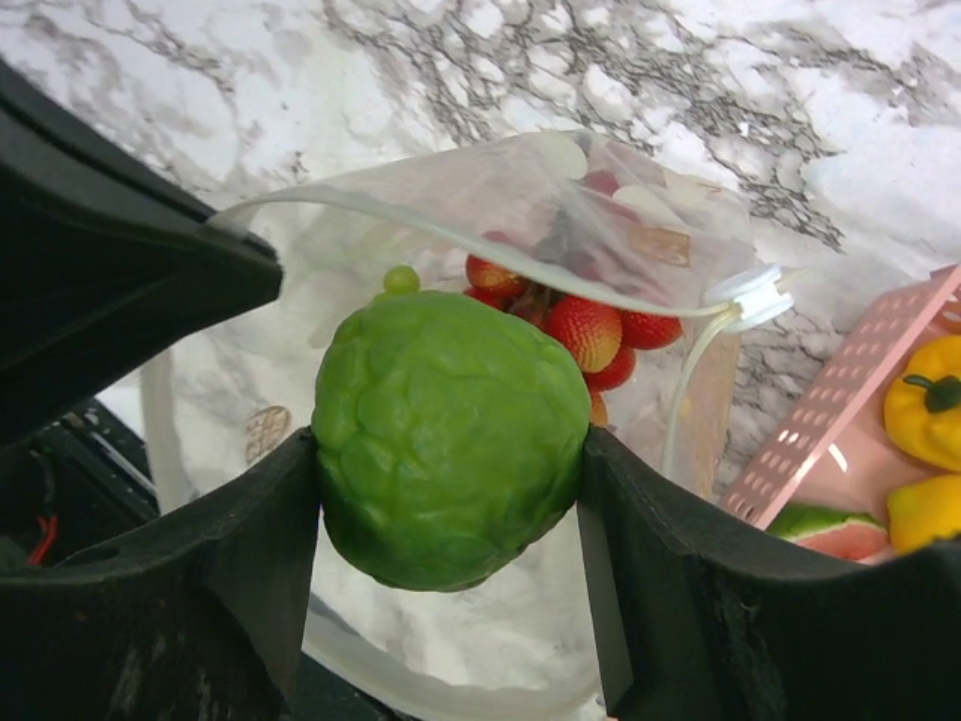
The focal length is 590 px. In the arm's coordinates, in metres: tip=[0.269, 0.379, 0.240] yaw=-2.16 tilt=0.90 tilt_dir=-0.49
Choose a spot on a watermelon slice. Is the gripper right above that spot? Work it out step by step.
Watermelon slice: pixel (843, 533)
Going straight down, the gripper lands at: (462, 441)
Offset right in the picture ≈ 0.178 m
Offset up in the picture ≈ -0.071 m
Picture right, in the arm's axes = (cos(yaw), sin(yaw)) = (cos(-2.16), sin(-2.16)) = (-0.556, -0.831)
Picture up, in the arm's axes = (-sin(yaw), cos(yaw)) = (0.831, -0.556)
Move = offset right × picture right + offset up × picture up = 0.178 × (-0.556, -0.831) + (-0.071) × (0.831, -0.556) = (-0.158, -0.108) m
Goal = tip + move = (0.269, 0.379) + (-0.158, -0.108) = (0.111, 0.271) m
Length of the move = √((-0.158)² + (-0.108)²) = 0.191 m
Lined up (within 0.02 m)? 0.191 ≥ 0.02, so no
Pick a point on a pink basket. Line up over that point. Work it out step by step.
Pink basket: pixel (805, 457)
Going straight down, the gripper lands at: (462, 441)
Offset right in the picture ≈ 0.138 m
Offset up in the picture ≈ -0.023 m
Picture right, in the arm's axes = (cos(yaw), sin(yaw)) = (cos(-2.16), sin(-2.16)) = (-0.556, -0.831)
Picture up, in the arm's axes = (-sin(yaw), cos(yaw)) = (0.831, -0.556)
Move = offset right × picture right + offset up × picture up = 0.138 × (-0.556, -0.831) + (-0.023) × (0.831, -0.556) = (-0.096, -0.102) m
Goal = tip + move = (0.269, 0.379) + (-0.096, -0.102) = (0.173, 0.277) m
Length of the move = √((-0.096)² + (-0.102)²) = 0.140 m
Lined up before the move (within 0.02 m)? 0.140 ≥ 0.02, so no
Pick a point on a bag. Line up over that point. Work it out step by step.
Bag: pixel (521, 675)
Going straight down, the gripper lands at: (462, 441)
Offset right in the picture ≈ -0.002 m
Offset up in the picture ≈ -0.173 m
Picture right, in the arm's axes = (cos(yaw), sin(yaw)) = (cos(-2.16), sin(-2.16)) = (-0.556, -0.831)
Picture up, in the arm's axes = (-sin(yaw), cos(yaw)) = (0.831, -0.556)
Move = offset right × picture right + offset up × picture up = -0.002 × (-0.556, -0.831) + (-0.173) × (0.831, -0.556) = (-0.143, 0.098) m
Goal = tip + move = (0.269, 0.379) + (-0.143, 0.098) = (0.126, 0.477) m
Length of the move = √((-0.143)² + 0.098²) = 0.173 m
Lined up before the move (within 0.02 m)? 0.173 ≥ 0.02, so no
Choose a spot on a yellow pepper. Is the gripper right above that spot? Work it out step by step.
Yellow pepper: pixel (922, 401)
Going straight down, the gripper lands at: (462, 441)
Offset right in the picture ≈ 0.212 m
Offset up in the picture ≈ 0.001 m
Picture right, in the arm's axes = (cos(yaw), sin(yaw)) = (cos(-2.16), sin(-2.16)) = (-0.556, -0.831)
Picture up, in the arm's axes = (-sin(yaw), cos(yaw)) = (0.831, -0.556)
Move = offset right × picture right + offset up × picture up = 0.212 × (-0.556, -0.831) + 0.001 × (0.831, -0.556) = (-0.117, -0.177) m
Goal = tip + move = (0.269, 0.379) + (-0.117, -0.177) = (0.152, 0.202) m
Length of the move = √((-0.117)² + (-0.177)²) = 0.212 m
Lined up (within 0.02 m)? 0.212 ≥ 0.02, so no
